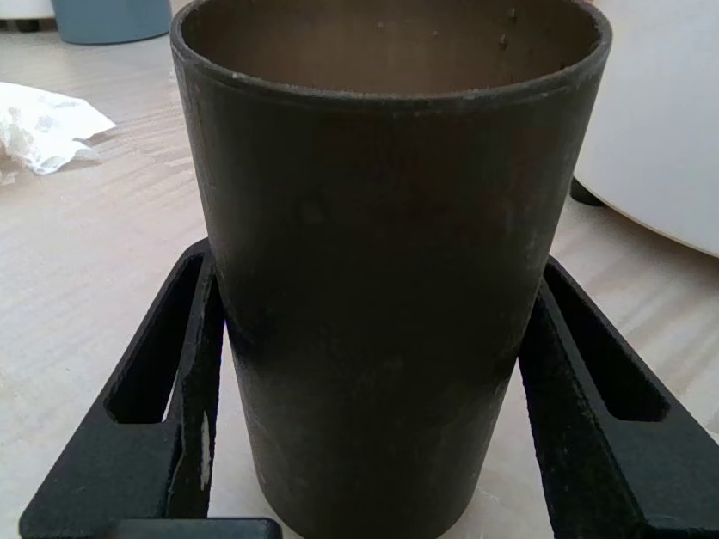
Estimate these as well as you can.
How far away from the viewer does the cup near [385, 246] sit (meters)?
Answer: Depth: 0.069 meters.
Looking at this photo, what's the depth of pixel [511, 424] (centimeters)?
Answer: That's 18.6 centimeters.
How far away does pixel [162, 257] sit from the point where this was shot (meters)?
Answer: Roughly 0.268 meters from the viewpoint.
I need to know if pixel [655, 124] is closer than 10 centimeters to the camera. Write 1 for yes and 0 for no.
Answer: 0
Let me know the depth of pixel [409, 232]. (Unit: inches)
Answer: About 2.7 inches from the camera.
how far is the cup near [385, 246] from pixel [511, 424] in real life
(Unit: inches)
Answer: I'd say 5.4 inches.
